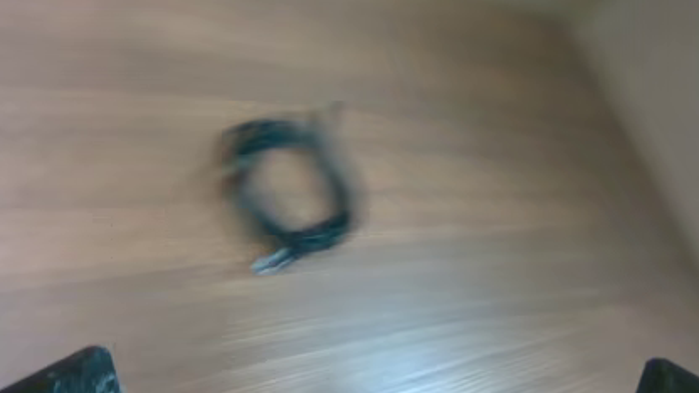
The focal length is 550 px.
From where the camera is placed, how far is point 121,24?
469 mm

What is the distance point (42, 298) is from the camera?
0.344 meters

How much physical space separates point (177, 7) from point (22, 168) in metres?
0.216

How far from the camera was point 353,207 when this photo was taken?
50.9cm

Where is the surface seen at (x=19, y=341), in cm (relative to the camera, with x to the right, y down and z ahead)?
(-19.1, 8.4, 32.7)

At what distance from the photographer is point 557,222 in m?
0.675

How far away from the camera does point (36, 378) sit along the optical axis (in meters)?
0.081

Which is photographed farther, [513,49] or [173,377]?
[513,49]

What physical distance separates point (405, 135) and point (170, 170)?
267mm

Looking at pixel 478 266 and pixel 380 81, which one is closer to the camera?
pixel 478 266

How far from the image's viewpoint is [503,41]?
2.717 feet

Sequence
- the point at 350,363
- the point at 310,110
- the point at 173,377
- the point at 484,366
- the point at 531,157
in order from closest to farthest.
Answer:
the point at 173,377, the point at 350,363, the point at 484,366, the point at 310,110, the point at 531,157

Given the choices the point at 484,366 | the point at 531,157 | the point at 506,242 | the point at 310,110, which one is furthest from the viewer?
the point at 531,157

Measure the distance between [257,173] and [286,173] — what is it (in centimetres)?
2.7

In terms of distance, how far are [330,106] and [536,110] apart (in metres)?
0.375

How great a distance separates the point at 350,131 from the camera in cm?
55.4

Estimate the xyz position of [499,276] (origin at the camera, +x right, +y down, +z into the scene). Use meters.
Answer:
(0.160, 0.085, 0.571)

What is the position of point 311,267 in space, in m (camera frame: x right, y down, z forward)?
(-0.030, 0.059, 0.454)

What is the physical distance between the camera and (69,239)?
0.368 meters

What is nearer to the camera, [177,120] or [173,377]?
[173,377]

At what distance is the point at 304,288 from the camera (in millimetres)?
442

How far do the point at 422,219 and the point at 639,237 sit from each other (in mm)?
415

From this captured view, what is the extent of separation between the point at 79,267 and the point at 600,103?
0.848 metres
